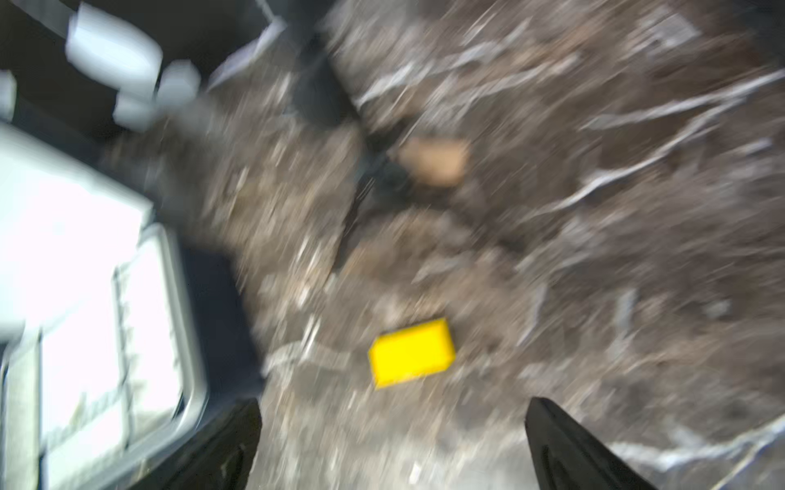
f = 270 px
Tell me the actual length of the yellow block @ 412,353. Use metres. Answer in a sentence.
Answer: The overall length of the yellow block @ 412,353 works out to 0.066 metres.
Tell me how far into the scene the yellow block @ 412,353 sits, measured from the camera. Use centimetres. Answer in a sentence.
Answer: The range from the camera to the yellow block @ 412,353 is 21.1 centimetres.
